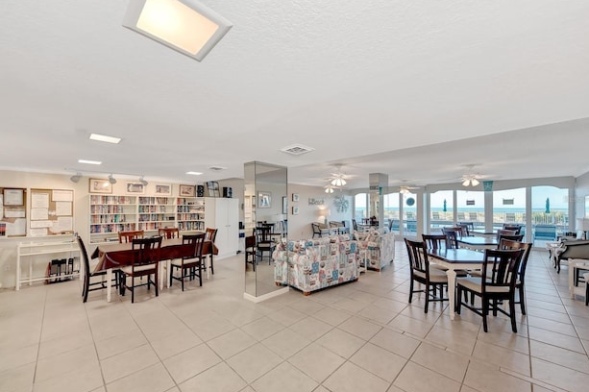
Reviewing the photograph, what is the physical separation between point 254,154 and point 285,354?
8.51ft

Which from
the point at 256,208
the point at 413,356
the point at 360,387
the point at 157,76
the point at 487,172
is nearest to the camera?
the point at 157,76

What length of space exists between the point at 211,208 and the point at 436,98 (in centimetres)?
663

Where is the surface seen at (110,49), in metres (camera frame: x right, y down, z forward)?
(-0.92, -0.73, 1.24)

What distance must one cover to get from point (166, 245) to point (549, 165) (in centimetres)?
884

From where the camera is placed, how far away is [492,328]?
3.11 meters

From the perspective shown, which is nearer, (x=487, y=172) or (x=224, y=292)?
(x=224, y=292)

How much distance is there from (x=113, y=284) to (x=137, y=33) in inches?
213

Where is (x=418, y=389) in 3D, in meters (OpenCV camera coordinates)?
(1.04, 1.63, 2.08)

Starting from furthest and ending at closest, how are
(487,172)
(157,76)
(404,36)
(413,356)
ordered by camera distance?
(487,172) → (413,356) → (157,76) → (404,36)

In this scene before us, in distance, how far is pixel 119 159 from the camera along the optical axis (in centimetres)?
413

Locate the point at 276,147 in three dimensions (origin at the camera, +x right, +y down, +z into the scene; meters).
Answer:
(-0.24, -0.64, 3.29)

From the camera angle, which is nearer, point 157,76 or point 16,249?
point 157,76

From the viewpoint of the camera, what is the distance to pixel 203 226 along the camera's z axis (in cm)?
760

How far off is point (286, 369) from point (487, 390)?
5.58 feet

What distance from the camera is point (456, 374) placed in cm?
226

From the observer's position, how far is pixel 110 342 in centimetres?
281

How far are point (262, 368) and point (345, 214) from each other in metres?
10.9

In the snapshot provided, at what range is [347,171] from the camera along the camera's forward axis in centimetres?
692

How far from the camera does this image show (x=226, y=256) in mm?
7526

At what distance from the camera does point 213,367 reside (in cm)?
237

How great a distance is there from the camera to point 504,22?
1.08m
